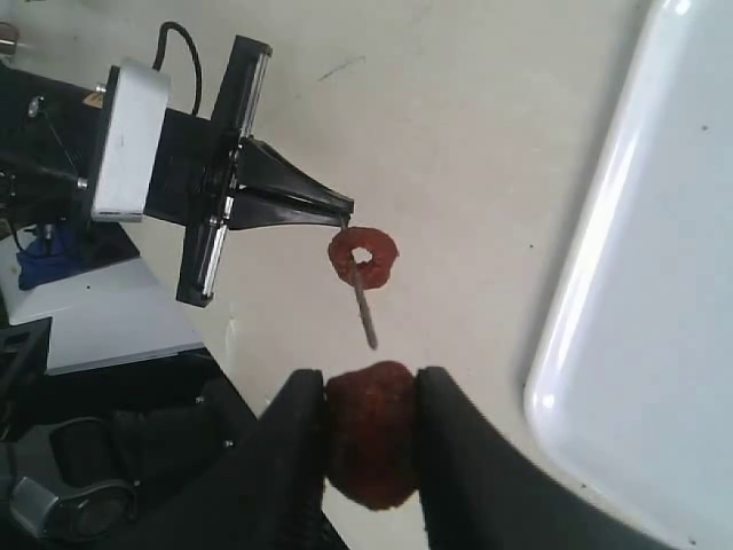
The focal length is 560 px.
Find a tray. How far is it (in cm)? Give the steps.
Pixel: (641, 345)
Edges: (628, 72), (628, 516)
Size in the image = 516 - 72 = 444 px
Physical size: about 22.2 cm
Depth = focal length * physical size / size in the image = 560 * 22.2 / 444 = 28.0 cm
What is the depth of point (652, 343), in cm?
27.7
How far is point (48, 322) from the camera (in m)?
1.204
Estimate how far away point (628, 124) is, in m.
0.283
